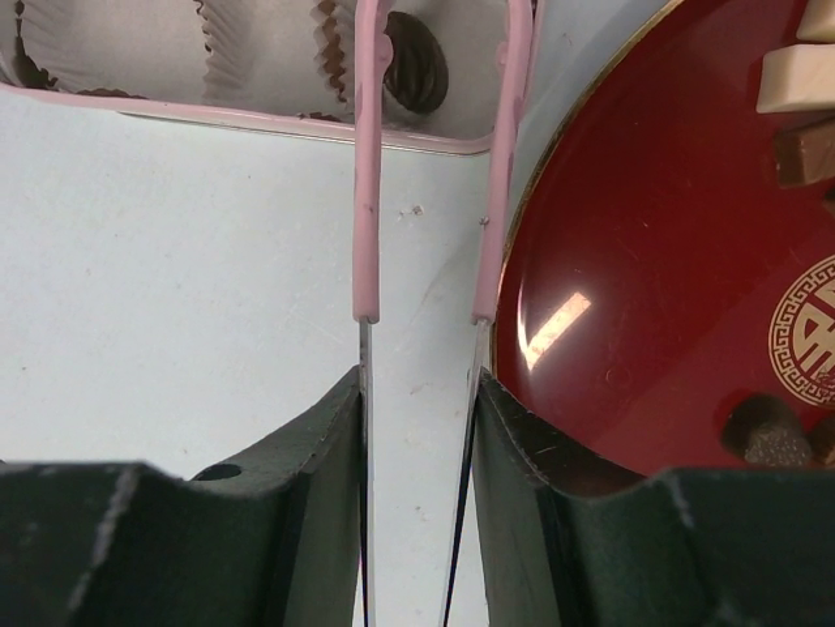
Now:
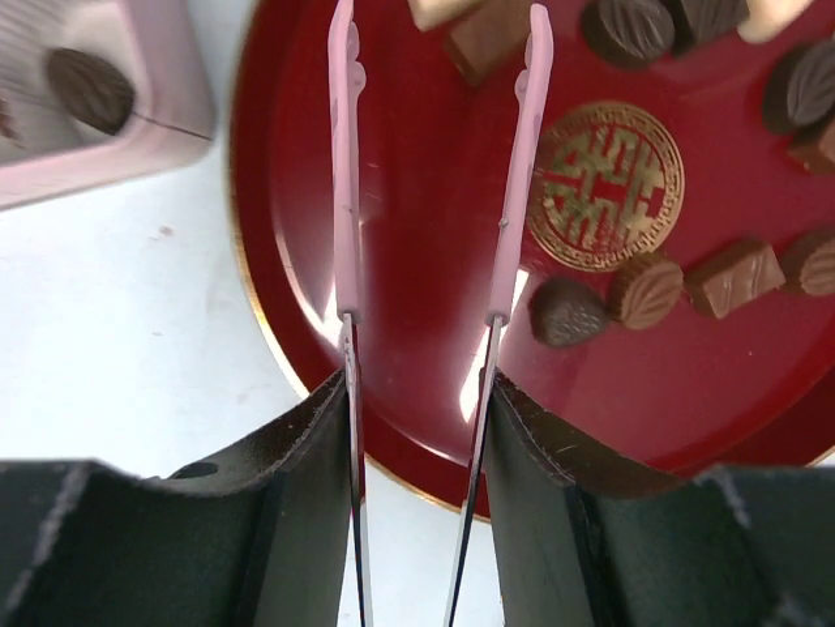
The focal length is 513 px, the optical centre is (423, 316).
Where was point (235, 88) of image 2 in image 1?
[572, 112]
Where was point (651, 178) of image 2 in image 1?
out of view
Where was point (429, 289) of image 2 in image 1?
[643, 359]
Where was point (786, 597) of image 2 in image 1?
on the gripper
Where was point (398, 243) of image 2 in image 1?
[635, 306]
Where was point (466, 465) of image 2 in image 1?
hidden
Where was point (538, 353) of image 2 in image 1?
[716, 456]
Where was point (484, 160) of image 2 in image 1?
[757, 260]
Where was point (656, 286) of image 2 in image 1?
out of view
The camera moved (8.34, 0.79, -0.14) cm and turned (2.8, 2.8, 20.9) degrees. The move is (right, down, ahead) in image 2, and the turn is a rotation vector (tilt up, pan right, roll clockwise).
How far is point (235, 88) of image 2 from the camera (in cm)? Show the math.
Same point in image 1: (572, 112)
Lens distortion: small
With the camera's turn undone = (572, 112) rotated by (-2.8, -2.8, -20.9) degrees = (468, 108)
Parallax in x = 468 - 235 = 233 px
Pixels from centre = 468 - 423 = 45 px
Depth = (focal length * move right - pixels from centre * move ahead) / parallax = (513 * 8.34 - 45 * (-0.14)) / 233 = (4278.42 - (-6.3)) / 233 = 4284.72 / 233 = 18.4 cm
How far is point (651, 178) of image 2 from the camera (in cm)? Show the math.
Same point in image 1: out of view, so can't triangulate
Depth ~ 21.4 cm
